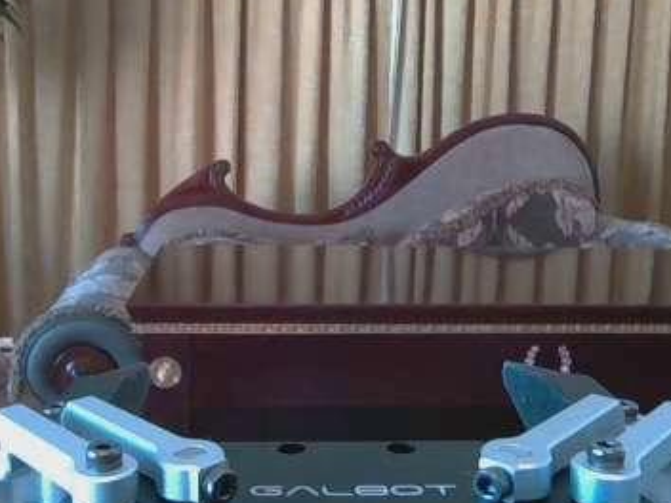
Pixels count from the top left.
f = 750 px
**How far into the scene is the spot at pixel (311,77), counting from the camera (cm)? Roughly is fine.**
308cm

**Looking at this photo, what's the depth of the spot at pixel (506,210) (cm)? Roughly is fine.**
246cm

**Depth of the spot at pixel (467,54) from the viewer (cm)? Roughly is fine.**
320cm

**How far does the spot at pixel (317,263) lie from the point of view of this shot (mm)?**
1307mm

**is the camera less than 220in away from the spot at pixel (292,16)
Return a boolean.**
true

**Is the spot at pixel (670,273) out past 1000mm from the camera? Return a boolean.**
true

